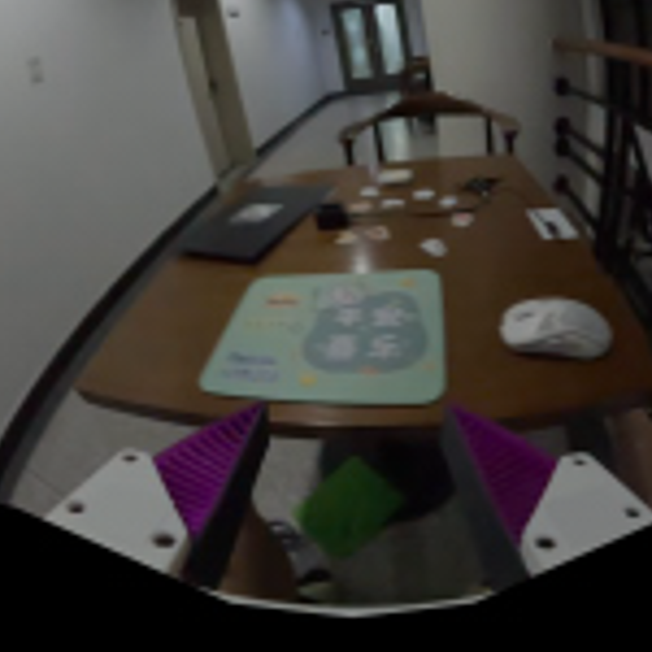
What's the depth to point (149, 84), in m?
2.076 m
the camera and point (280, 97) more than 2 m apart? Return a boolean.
true
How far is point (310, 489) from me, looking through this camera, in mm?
1089 mm
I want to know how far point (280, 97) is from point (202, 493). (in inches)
207.1 in
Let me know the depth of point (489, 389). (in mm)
329 mm
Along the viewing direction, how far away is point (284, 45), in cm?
423.8 cm
